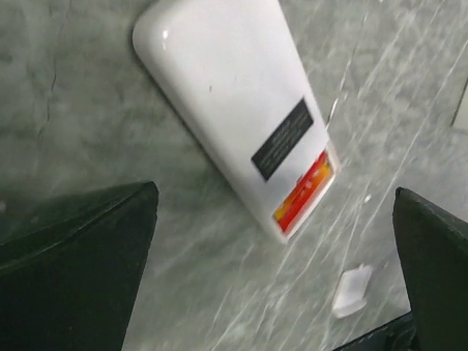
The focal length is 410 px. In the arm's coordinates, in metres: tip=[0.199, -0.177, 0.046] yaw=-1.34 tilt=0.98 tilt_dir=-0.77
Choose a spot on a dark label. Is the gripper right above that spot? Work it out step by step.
Dark label: at (297, 122)
Spot straight below the gripper: (231, 176)
Error right in the picture ≈ 0.035 m
Error up in the picture ≈ 0.013 m
Picture right, in the arm's axes = (cos(yaw), sin(yaw)) = (cos(-1.34), sin(-1.34)) = (0.229, -0.973)
Picture up, in the arm's axes = (-sin(yaw), cos(yaw)) = (0.973, 0.229)
Move = error right * picture right + error up * picture up = 0.035 * (0.229, -0.973) + 0.013 * (0.973, 0.229) = (0.021, -0.031) m
Goal = tip + move = (0.199, -0.177) + (0.021, -0.031) = (0.220, -0.208) m
Length of the move = sqrt(0.021^2 + (-0.031)^2) = 0.037 m
Lined up (within 0.02 m)? 0.037 >= 0.02, so no
